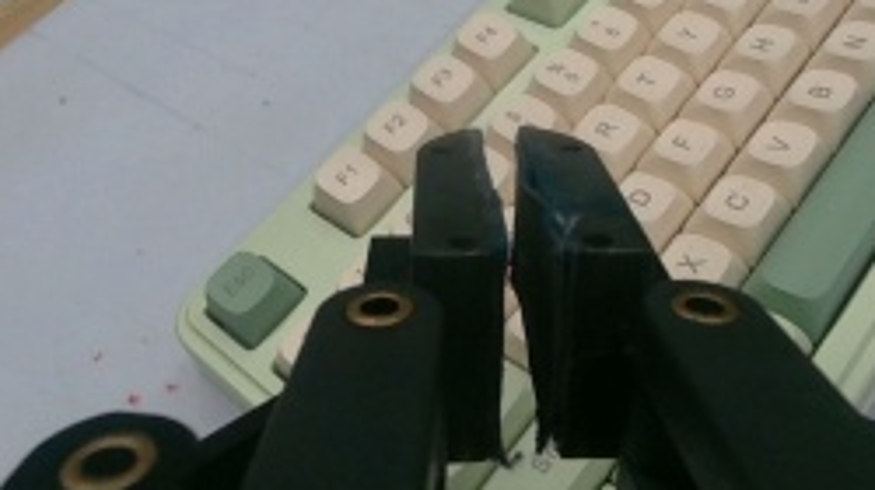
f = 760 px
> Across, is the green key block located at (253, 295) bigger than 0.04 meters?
Nope.
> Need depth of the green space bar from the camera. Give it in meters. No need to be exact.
0.15 meters.
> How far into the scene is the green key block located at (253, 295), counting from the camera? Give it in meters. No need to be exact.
0.18 meters.
